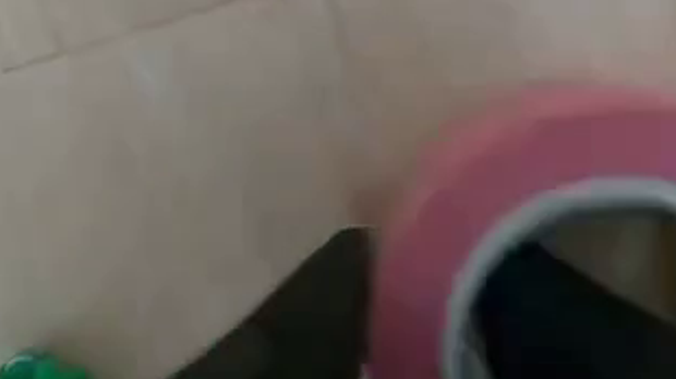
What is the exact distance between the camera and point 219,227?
0.11 meters

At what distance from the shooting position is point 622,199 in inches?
3.28

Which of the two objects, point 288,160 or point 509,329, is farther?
point 288,160

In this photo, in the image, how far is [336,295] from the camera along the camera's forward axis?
8.1 cm

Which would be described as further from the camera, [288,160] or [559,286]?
[288,160]

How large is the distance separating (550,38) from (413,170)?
0.03m

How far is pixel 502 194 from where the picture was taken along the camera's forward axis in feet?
0.27

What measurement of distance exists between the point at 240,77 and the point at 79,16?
0.088 feet

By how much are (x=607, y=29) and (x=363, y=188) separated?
43 mm

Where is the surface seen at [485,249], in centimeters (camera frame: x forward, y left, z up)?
(8.5, -1.8, -0.7)

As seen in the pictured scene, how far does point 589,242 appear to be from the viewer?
103 mm

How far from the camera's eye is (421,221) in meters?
0.09

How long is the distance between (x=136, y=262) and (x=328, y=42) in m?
0.05

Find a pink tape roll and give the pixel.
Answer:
[624,290]

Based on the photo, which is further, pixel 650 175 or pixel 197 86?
pixel 197 86

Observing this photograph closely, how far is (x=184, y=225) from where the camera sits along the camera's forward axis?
0.370 ft

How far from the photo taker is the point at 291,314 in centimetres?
7.5

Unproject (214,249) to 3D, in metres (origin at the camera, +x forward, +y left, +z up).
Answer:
(0.113, 0.019, -0.009)
